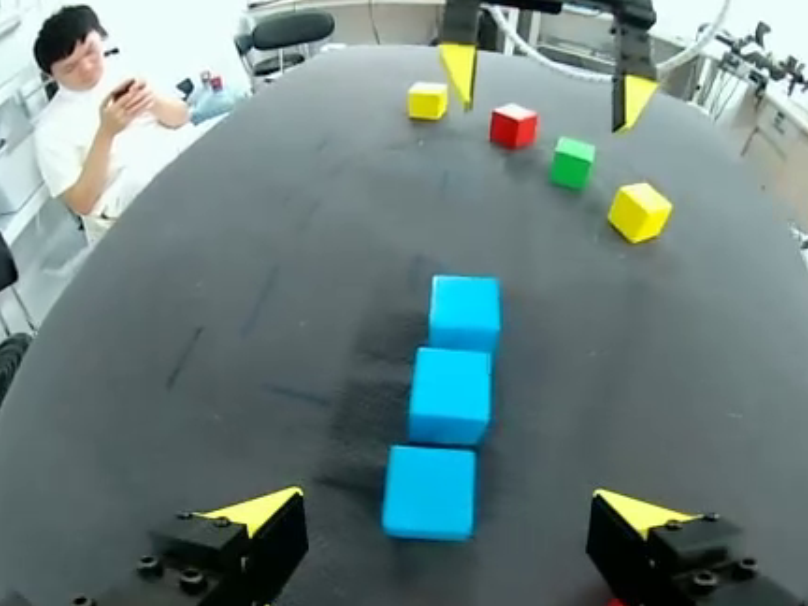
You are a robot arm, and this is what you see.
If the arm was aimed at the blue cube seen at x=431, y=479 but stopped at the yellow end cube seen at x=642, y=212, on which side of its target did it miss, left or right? right
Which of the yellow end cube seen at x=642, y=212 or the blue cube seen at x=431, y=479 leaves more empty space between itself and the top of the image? the blue cube
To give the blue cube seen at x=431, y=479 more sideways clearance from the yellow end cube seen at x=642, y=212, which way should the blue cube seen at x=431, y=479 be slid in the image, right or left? left
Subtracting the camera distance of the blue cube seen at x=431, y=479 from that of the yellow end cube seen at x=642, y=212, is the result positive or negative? positive
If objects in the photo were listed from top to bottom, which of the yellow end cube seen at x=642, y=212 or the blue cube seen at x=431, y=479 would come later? the blue cube
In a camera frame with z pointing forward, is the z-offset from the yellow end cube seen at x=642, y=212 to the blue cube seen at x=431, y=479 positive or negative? negative
